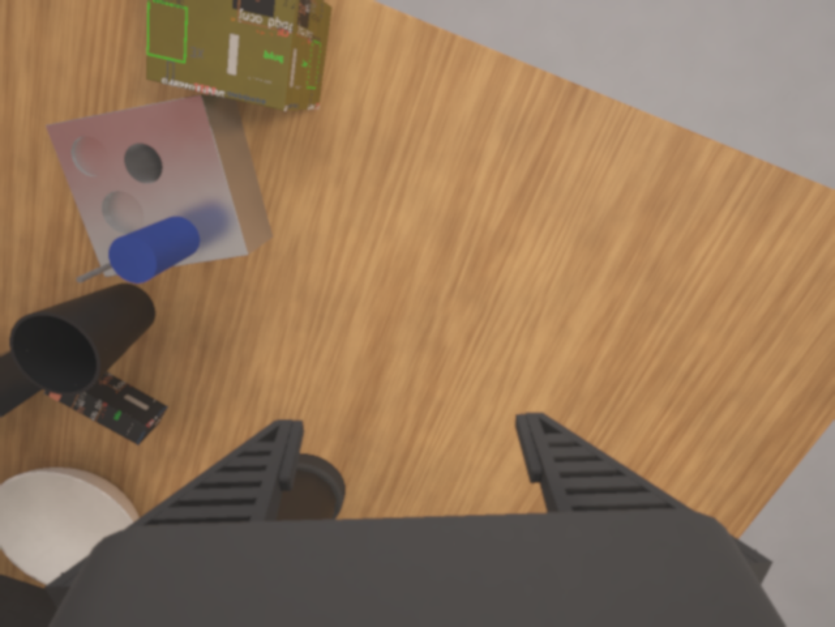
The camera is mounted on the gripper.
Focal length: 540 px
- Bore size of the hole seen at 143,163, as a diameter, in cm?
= 3.1
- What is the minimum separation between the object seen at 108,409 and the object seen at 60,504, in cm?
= 7.1
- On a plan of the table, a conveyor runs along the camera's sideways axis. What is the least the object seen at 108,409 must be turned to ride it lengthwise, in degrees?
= 33
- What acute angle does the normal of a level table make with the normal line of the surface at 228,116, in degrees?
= 90
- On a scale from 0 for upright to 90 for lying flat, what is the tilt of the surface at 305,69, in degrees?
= 0
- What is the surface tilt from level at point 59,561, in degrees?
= 51
